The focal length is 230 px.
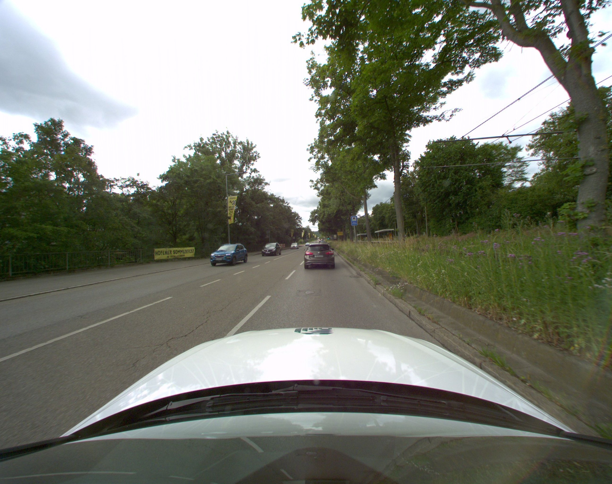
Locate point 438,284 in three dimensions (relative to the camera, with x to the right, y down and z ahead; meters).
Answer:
(2.48, 0.84, 4.41)

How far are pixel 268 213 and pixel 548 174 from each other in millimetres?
36110

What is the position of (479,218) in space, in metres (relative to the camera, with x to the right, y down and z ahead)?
(18.51, -2.37, 25.11)

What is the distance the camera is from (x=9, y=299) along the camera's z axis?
654 centimetres

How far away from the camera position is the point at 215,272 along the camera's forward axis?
40.5 ft

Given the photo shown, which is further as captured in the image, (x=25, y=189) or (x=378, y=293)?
(x=25, y=189)

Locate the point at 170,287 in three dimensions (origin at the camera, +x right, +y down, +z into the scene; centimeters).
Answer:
(-490, 162, 802)

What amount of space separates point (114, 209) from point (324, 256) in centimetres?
1970

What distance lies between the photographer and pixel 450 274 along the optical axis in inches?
159

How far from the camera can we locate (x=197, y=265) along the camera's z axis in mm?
16133

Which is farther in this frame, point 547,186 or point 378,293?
point 547,186

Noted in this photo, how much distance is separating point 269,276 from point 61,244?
16761mm

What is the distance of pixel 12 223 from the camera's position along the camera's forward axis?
11.6 meters

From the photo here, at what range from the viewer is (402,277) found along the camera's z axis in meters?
6.58

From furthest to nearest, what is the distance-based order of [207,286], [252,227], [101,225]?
1. [252,227]
2. [101,225]
3. [207,286]

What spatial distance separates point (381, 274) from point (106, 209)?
20.3 m

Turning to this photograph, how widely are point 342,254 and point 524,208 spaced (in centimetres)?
1613

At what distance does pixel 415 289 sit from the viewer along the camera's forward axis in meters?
5.43

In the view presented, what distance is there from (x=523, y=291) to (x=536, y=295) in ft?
0.40

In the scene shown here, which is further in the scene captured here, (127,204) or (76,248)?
(127,204)

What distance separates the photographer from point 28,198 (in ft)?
40.1

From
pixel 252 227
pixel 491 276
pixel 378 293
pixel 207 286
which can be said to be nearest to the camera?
pixel 491 276

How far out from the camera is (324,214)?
37.5 metres
